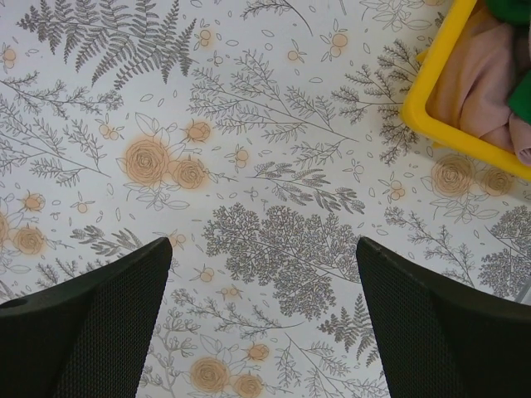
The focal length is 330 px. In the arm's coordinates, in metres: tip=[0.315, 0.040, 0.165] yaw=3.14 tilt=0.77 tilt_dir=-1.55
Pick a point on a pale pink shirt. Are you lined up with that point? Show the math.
Pale pink shirt: pixel (477, 87)
Going straight down, the gripper lands at: (268, 206)
Error right in the image ≈ 0.153 m
Error up in the image ≈ 0.093 m
Image right, in the arm's axes = (cos(yaw), sin(yaw)) = (cos(3.14), sin(3.14)) = (-1.000, 0.002)
Image up, in the arm's axes = (-sin(yaw), cos(yaw)) = (-0.002, -1.000)
Move = error right × image right + error up × image up = 0.153 × (-1.000, 0.002) + 0.093 × (-0.002, -1.000) = (-0.153, -0.093) m
New position = tip + move = (0.315, 0.040) + (-0.153, -0.093) = (0.162, -0.053) m
Length of the move = √((-0.153)² + (-0.093)²) = 0.179 m
Lined up (within 0.02 m)? 0.179 ≥ 0.02, so no
